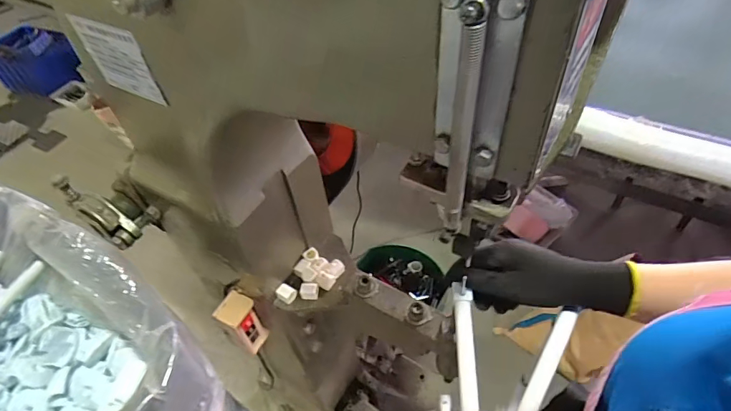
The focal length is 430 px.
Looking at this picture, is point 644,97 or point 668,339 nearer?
point 668,339

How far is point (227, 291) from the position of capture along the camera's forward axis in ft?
2.255

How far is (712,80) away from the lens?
4.666 ft

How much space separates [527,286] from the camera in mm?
427

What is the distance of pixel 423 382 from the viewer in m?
1.340

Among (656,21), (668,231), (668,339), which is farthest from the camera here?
(668,231)

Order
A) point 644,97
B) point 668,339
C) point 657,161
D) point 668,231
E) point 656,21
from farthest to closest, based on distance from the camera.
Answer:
point 668,231, point 644,97, point 656,21, point 657,161, point 668,339

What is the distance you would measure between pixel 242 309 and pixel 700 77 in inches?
63.32

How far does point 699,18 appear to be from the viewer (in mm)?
1317

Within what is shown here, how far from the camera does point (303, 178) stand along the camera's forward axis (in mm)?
829

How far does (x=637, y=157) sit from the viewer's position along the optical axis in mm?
818

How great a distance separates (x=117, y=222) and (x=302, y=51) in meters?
0.408

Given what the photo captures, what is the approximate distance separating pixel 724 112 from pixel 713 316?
5.381ft

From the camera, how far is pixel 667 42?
1.372 meters

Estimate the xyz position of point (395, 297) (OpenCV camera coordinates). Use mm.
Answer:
(40, 125, 585)

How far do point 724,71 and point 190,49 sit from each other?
5.641ft

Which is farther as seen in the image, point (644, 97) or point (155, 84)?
point (644, 97)

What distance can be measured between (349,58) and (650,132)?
781 mm

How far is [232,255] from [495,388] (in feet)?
2.878

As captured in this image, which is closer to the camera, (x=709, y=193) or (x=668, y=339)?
(x=668, y=339)

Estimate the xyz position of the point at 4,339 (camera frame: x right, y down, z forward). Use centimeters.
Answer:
(-47.0, 17.5, 56.2)

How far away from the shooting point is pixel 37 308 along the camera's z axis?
574mm

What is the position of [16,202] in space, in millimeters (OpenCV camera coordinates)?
(-457, -3, 565)
